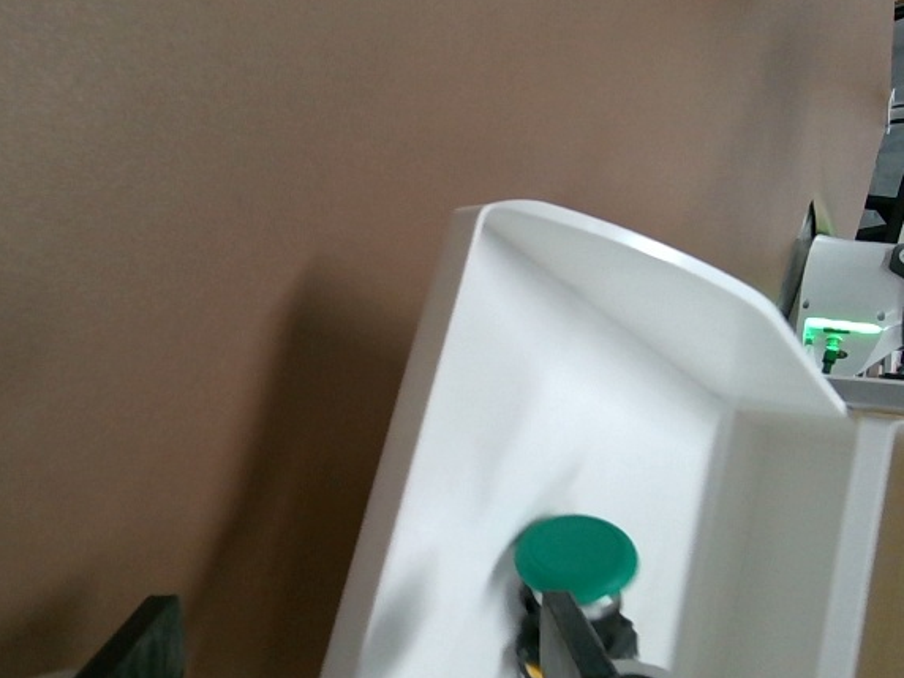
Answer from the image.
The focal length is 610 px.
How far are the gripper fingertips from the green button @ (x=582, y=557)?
My estimate: 82mm.
